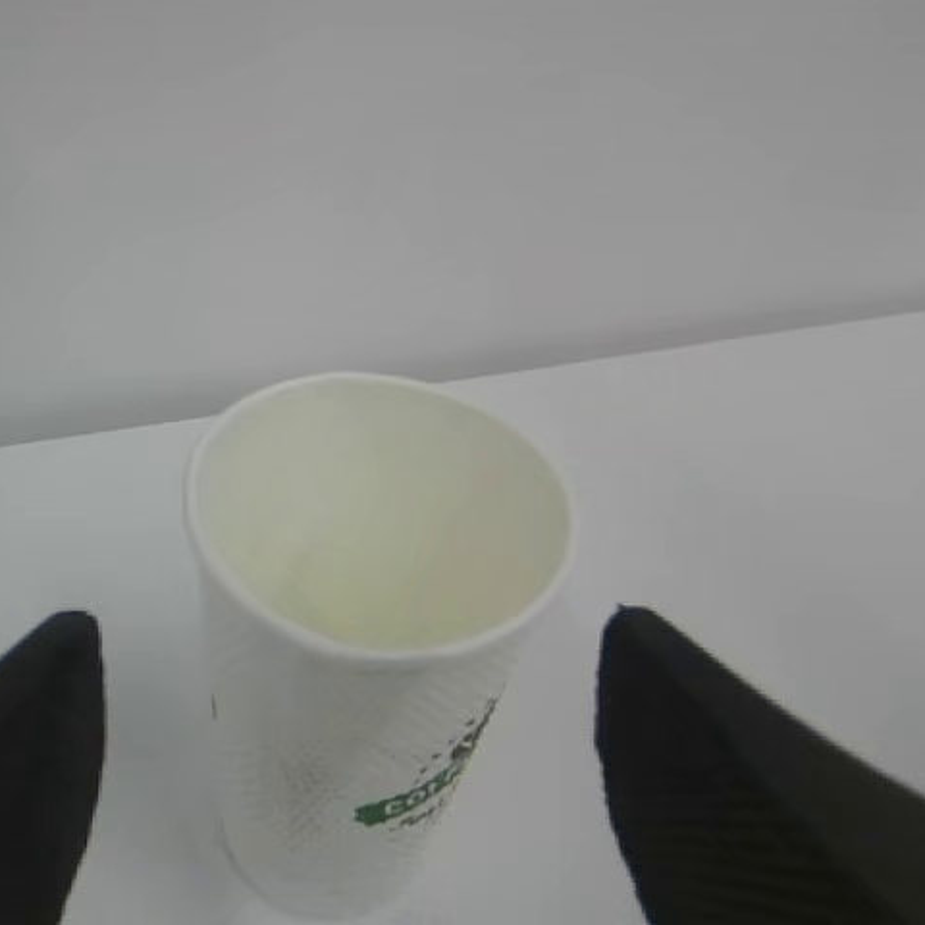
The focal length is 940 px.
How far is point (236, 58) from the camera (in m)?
0.334
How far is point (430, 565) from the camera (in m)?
0.244
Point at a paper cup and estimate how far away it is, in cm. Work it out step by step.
Pixel: (382, 530)
Edges: (224, 818), (442, 393)
Apparent size = √((442 − 224)² + (818 − 393)²) = 478 px
Physical size ≈ 11.9 cm
Depth = focal length × physical size ÷ apparent size = 940 × 11.9 ÷ 478 = 23.4 cm
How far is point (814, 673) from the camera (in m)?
0.328
